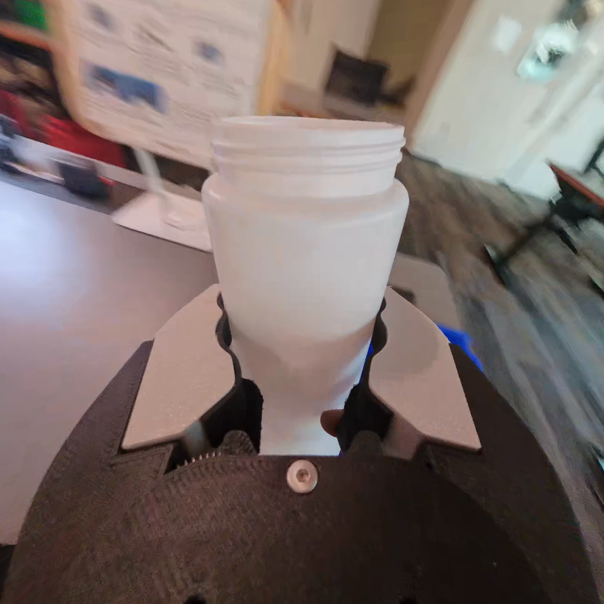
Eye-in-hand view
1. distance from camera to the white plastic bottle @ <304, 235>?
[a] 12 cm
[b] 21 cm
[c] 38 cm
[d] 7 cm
d
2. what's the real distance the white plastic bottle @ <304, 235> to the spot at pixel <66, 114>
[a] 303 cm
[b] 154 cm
a
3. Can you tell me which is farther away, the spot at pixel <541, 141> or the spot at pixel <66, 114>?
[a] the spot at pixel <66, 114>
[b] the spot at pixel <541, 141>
b
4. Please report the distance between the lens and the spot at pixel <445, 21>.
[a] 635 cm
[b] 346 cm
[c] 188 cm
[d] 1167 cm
b
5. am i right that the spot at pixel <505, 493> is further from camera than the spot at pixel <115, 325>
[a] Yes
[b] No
b
